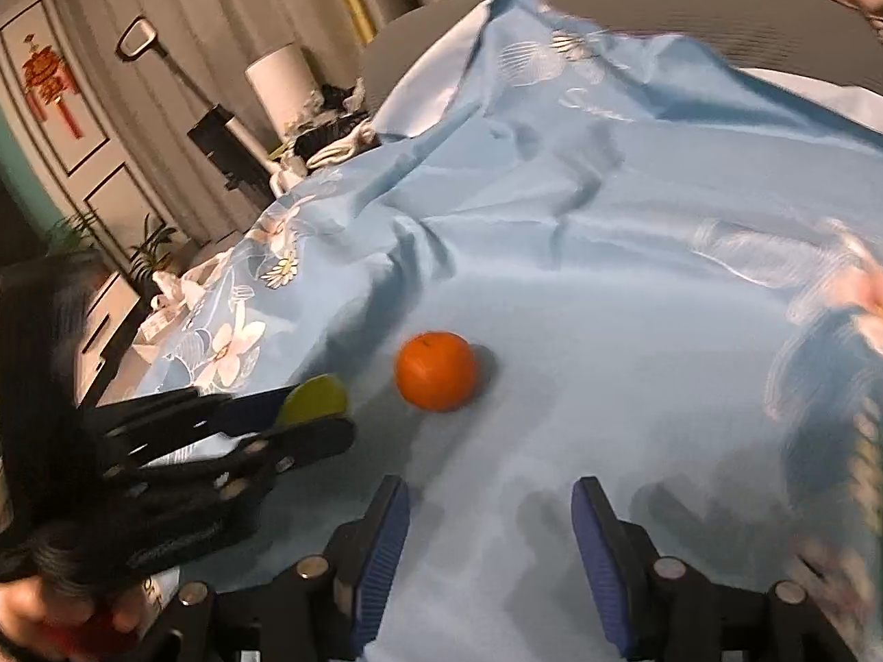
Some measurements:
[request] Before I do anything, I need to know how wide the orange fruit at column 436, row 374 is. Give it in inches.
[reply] ~1.6 in
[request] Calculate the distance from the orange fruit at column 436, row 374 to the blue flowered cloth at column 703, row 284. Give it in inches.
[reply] ~5.9 in
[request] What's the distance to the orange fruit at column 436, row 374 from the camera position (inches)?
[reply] ~7.8 in
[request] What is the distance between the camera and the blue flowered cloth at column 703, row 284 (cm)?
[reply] ~20.7 cm
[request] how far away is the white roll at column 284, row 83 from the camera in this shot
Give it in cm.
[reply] ~81.1 cm
